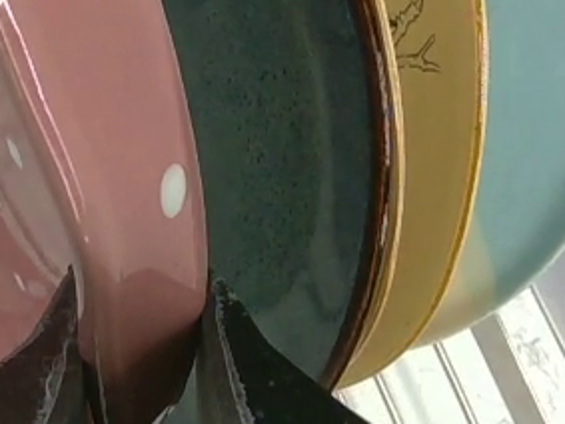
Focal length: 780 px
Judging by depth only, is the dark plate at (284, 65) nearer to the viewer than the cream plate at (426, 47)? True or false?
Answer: True.
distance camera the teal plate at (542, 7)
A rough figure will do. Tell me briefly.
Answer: In this image, the depth of the teal plate at (542, 7) is roughly 248 mm.
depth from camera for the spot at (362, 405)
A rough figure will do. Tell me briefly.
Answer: Looking through the camera, the spot at (362, 405) is about 400 mm away.
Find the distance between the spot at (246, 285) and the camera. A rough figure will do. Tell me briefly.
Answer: From the viewpoint of this photo, the spot at (246, 285) is 186 mm away.
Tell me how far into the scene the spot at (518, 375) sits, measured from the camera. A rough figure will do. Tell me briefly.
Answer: Relative to the camera, the spot at (518, 375) sits at a depth of 470 mm.
